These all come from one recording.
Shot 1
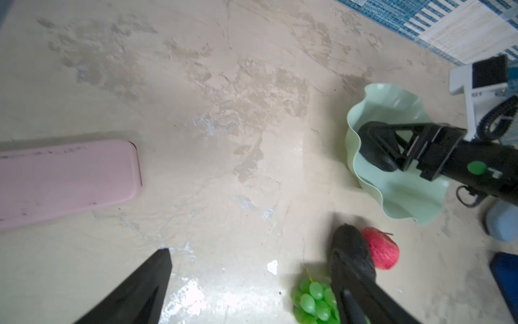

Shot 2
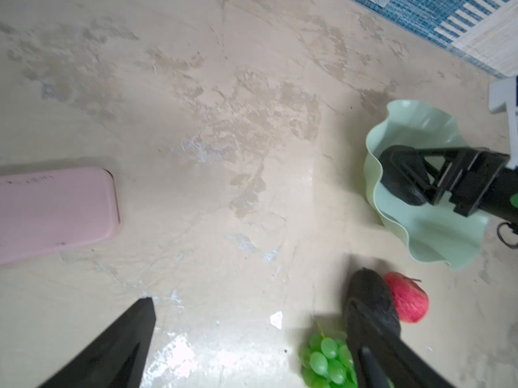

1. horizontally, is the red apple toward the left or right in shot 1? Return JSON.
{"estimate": "right"}
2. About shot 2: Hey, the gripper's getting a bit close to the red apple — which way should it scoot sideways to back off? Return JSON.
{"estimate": "left"}
